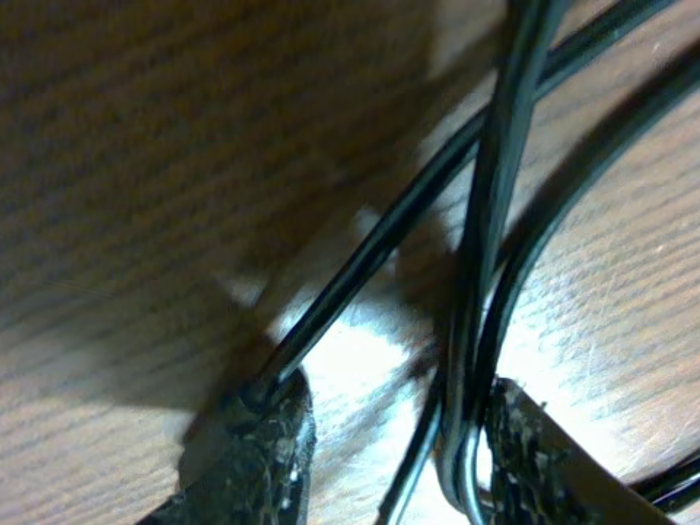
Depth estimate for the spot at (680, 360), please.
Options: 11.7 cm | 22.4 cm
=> 11.7 cm
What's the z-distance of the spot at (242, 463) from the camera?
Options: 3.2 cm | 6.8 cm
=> 6.8 cm
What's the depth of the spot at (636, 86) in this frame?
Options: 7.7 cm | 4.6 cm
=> 7.7 cm
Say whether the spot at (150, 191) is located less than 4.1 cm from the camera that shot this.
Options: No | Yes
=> No
